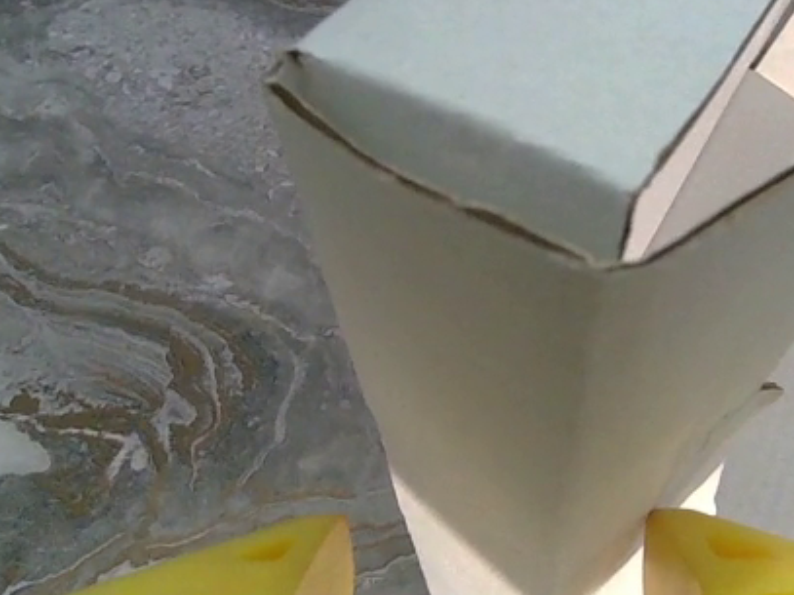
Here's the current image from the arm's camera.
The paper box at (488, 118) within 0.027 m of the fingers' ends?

no

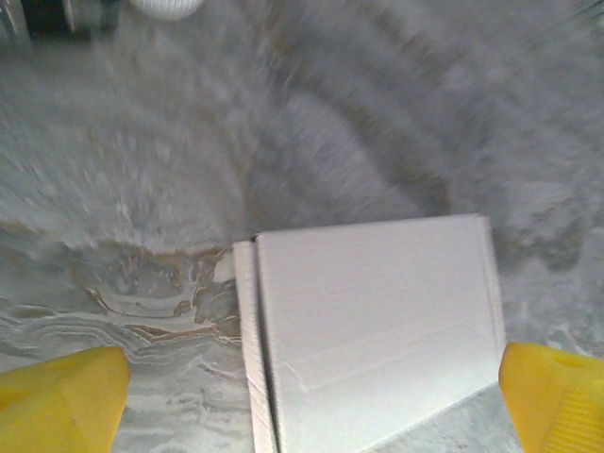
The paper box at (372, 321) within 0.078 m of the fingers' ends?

no

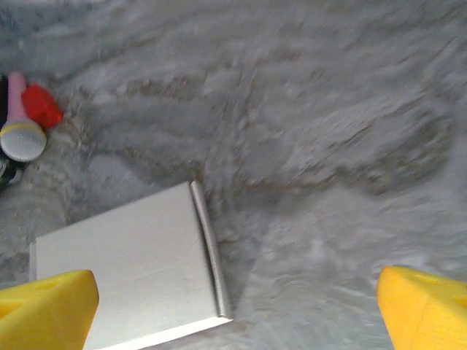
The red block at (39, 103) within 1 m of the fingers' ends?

yes

